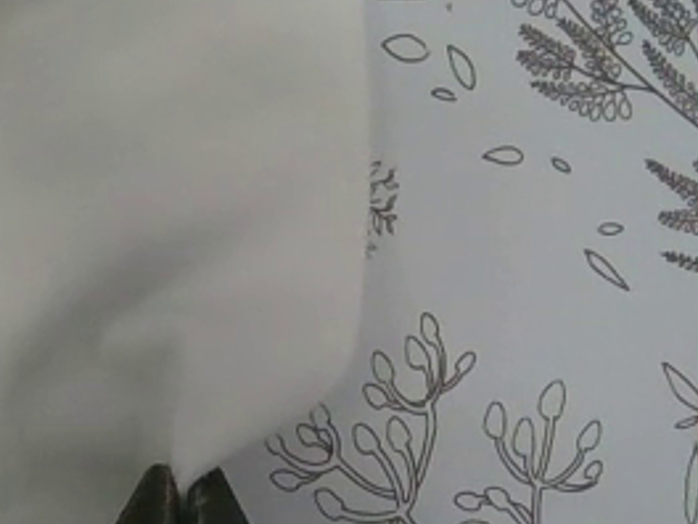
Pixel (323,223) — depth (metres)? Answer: 0.151 metres.
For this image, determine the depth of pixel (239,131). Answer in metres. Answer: 0.147 metres.
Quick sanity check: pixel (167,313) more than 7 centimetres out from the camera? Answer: Yes.
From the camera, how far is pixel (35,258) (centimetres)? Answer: 14.0 centimetres.
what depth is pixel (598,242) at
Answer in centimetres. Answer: 16.4 centimetres.
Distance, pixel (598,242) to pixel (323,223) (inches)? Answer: 1.7 inches.
